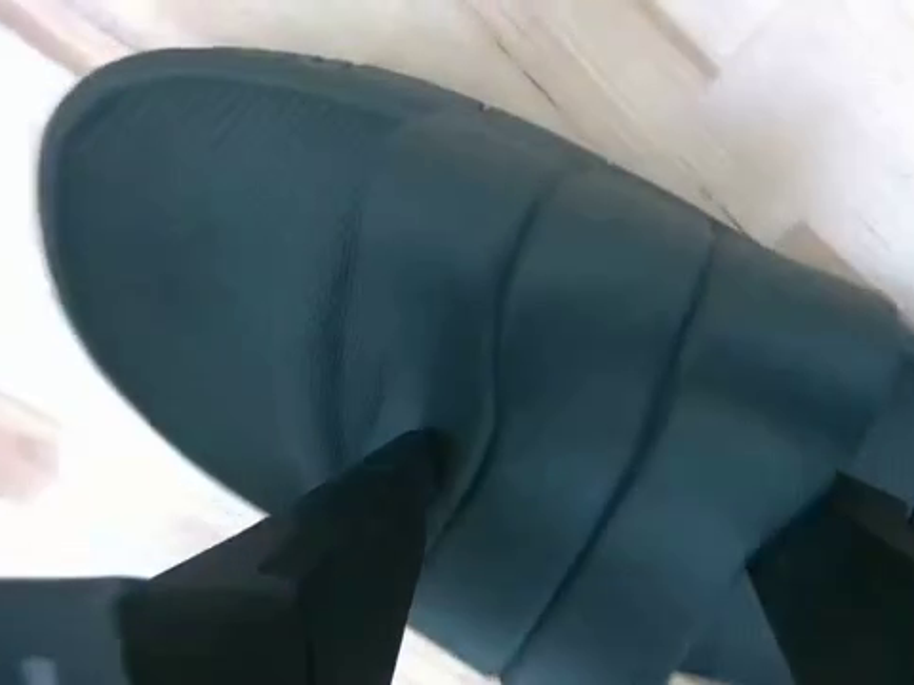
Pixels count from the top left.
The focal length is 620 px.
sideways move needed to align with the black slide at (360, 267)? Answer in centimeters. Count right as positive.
-3.8

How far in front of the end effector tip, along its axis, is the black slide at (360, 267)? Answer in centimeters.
1.1

